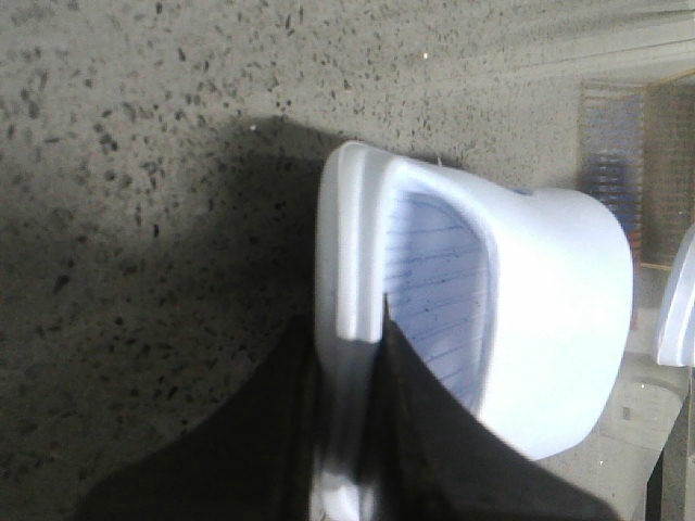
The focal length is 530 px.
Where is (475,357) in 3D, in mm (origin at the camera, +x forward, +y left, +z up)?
(183, -43, -42)

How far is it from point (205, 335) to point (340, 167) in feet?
0.17

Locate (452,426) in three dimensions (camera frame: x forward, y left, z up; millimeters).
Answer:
(78, -15, -27)

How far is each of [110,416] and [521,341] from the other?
138 mm

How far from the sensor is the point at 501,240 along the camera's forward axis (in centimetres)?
16.8

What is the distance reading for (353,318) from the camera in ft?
0.36

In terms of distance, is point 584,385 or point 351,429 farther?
point 584,385

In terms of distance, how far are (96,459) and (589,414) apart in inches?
8.20

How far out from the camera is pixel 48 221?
0.326 ft

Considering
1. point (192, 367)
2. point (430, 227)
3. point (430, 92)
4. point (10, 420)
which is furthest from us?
point (430, 92)

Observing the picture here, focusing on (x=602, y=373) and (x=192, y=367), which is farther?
(x=602, y=373)

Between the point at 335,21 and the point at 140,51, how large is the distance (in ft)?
0.23

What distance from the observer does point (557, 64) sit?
341mm

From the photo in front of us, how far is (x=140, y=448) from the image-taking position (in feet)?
0.38

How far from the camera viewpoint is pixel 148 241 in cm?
11.5

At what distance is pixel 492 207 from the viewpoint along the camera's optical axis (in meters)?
0.17

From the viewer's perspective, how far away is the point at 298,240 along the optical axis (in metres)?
0.15

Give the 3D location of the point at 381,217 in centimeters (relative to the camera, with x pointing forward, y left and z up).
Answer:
(12.2, -0.8, 0.4)

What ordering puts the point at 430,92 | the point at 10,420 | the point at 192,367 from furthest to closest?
the point at 430,92, the point at 192,367, the point at 10,420

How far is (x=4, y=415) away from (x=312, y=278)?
0.08 m

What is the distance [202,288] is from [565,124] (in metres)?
0.30

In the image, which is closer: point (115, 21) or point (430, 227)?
point (115, 21)

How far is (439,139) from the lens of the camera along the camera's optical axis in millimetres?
218
